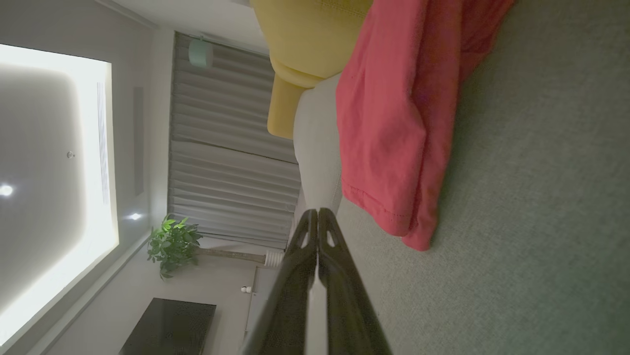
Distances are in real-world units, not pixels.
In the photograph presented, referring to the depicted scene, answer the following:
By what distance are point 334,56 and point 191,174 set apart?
3699 millimetres

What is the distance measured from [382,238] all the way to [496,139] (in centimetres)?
13.8

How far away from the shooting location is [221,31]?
2.476m

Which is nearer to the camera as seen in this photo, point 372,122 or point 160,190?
point 372,122

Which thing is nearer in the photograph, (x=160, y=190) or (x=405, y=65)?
(x=405, y=65)

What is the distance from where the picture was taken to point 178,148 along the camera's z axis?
12.094 ft

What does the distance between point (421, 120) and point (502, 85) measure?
0.055 meters

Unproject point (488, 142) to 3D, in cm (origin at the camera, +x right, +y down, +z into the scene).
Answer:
(11.2, -3.5, 15.5)

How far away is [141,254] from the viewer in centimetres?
345.2

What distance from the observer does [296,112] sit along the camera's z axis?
2764mm

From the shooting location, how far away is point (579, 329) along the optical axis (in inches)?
3.85

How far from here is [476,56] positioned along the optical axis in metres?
0.167

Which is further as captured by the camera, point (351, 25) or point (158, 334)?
point (158, 334)

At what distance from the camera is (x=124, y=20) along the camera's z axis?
252.4cm

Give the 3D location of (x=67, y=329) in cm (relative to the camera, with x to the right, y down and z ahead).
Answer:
(-242.2, 129.2, 223.1)

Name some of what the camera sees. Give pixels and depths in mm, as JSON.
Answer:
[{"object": "garment", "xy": [393, 124], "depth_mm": 168}]

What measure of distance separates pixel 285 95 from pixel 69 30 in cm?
196.4

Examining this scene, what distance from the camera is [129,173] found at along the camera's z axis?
320.5cm
